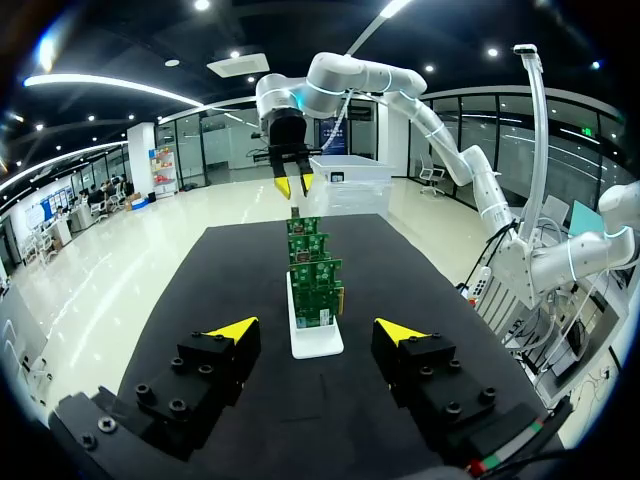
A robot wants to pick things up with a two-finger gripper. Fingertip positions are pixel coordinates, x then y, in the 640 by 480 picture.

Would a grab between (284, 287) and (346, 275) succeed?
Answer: Yes

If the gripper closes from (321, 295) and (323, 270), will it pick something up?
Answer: Yes

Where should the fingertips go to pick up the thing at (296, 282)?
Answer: [[285, 288], [346, 276]]

